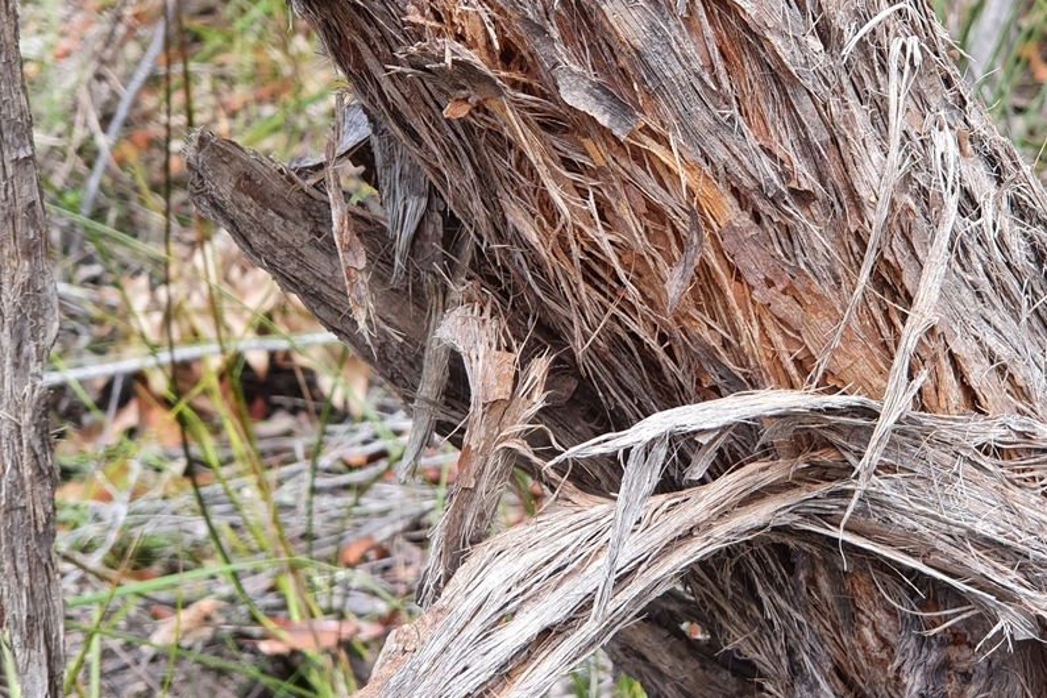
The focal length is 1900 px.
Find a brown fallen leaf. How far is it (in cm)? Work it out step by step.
Location: (316, 635)
Edges: (257, 640), (383, 627)
Span in pixels = sqrt((383 - 257)^2 + (640 - 627)^2) = 127 px
Physical span: about 10.1 cm
Distance from the camera = focal length * physical span / span in pixels = 1900 * 10.1 / 127 = 151.1 cm
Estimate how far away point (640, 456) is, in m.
0.840
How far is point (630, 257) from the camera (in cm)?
86.8
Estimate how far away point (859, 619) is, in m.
0.912
